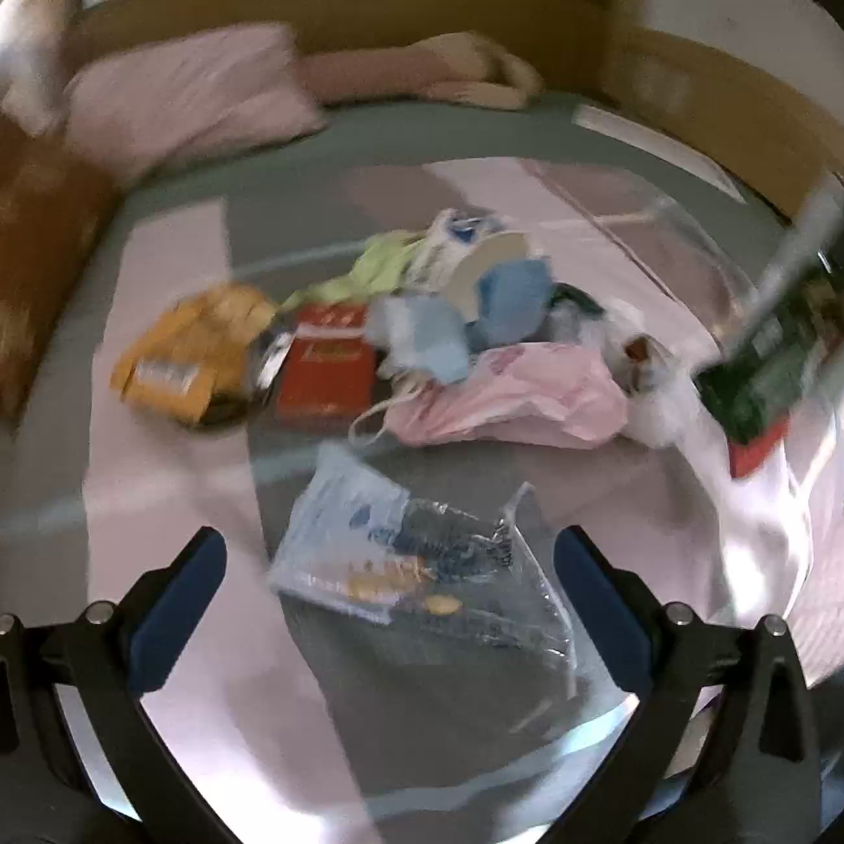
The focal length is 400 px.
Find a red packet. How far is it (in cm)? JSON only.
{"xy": [331, 367], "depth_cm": 24.6}
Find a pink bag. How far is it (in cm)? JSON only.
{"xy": [540, 394], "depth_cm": 19.1}
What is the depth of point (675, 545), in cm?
19.9
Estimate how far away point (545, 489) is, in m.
0.224
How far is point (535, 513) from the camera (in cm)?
21.6
